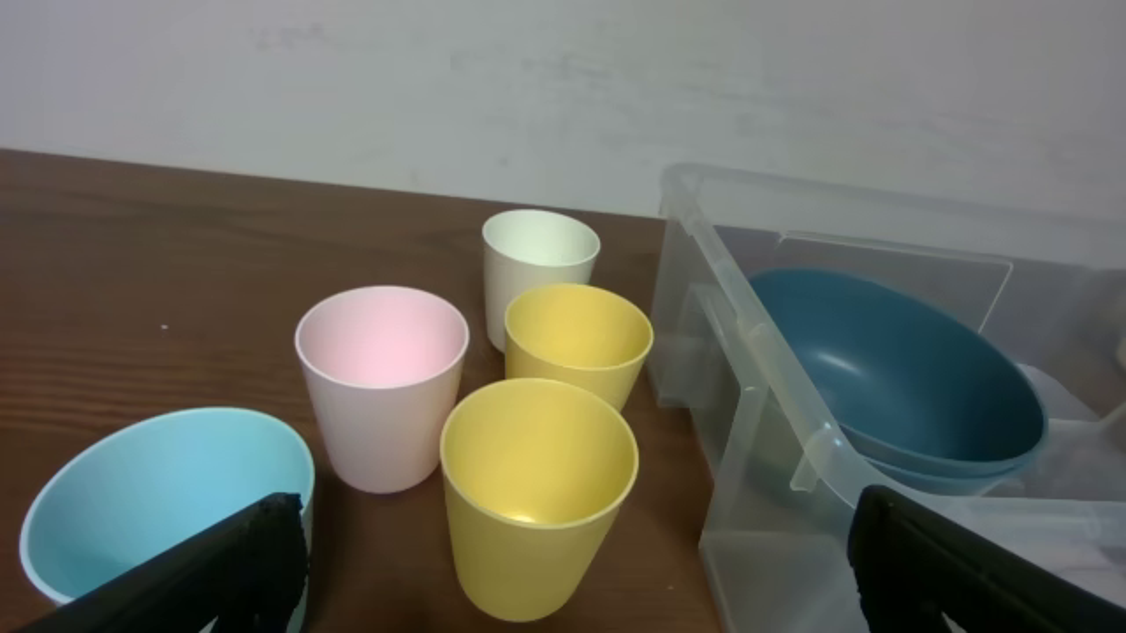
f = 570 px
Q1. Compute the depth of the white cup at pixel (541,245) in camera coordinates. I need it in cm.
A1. 39.0 cm

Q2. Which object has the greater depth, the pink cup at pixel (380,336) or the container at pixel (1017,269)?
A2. The container

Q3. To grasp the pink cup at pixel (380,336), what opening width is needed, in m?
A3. 0.062 m

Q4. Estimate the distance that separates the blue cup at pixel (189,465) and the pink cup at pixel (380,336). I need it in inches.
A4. 4.2 in

